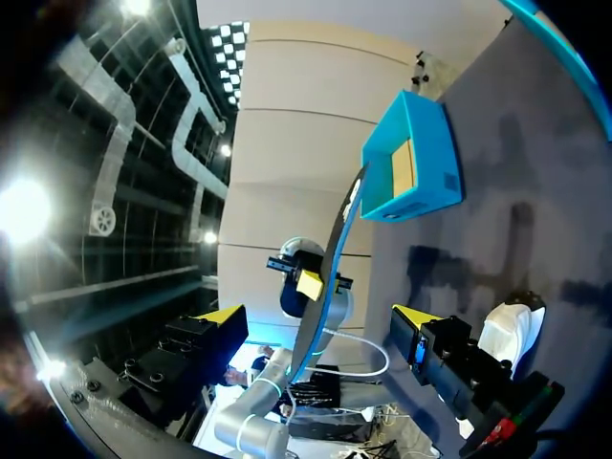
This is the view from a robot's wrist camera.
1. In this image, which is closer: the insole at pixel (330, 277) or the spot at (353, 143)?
the insole at pixel (330, 277)
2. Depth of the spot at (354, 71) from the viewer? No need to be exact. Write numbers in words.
one hundred fifty-one centimetres
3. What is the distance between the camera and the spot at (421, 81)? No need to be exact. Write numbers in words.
one hundred fifty-three centimetres
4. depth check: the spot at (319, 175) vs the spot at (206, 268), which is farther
the spot at (206, 268)
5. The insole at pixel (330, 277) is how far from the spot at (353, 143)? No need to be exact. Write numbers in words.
two hundred three centimetres
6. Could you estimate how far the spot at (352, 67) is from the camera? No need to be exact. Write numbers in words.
one hundred forty-eight centimetres
